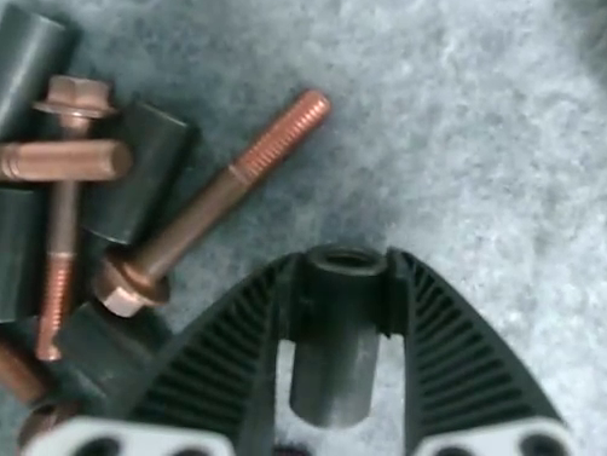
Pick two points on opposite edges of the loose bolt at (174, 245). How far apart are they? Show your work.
Actual span ≈ 5.9 cm
Endpoints: (104, 304), (295, 147)
Span in the image = sqrt((295 - 104)^2 + (304 - 147)^2) = 247 px
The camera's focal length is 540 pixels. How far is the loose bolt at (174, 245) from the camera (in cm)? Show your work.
Depth = focal length * actual span / span in the image = 540 * 5.9 / 247 = 12.9 cm
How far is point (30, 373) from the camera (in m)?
0.141
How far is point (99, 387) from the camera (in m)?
0.133
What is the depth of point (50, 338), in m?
0.139
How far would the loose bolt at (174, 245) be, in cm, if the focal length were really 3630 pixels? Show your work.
Depth = focal length * actual span / span in the image = 3630 * 5.9 / 247 = 86.7 cm
